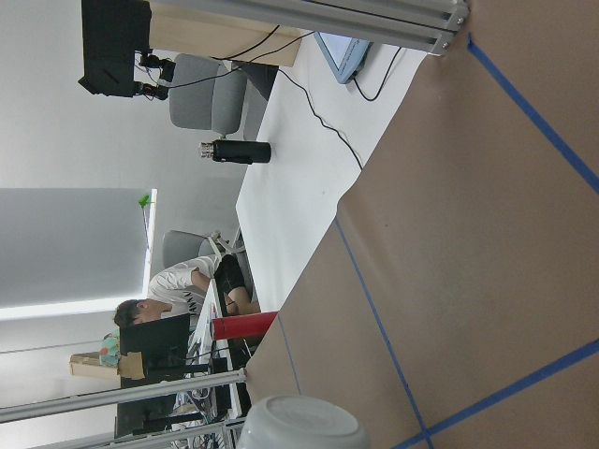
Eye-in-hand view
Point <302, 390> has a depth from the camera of one hundred centimetres.
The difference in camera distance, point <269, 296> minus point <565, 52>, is one hundred six centimetres.
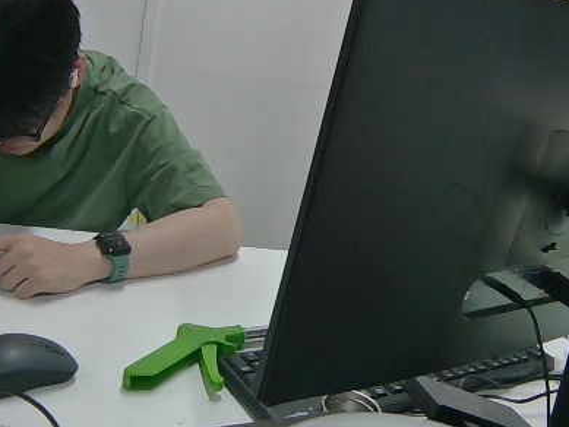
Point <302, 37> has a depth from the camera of two hundred twenty-four centimetres.
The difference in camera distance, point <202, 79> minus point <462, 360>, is one hundred sixty-three centimetres.
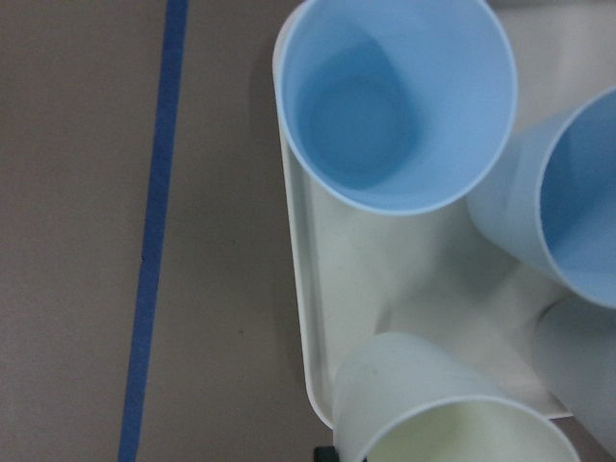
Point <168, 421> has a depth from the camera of twenty-four centimetres.
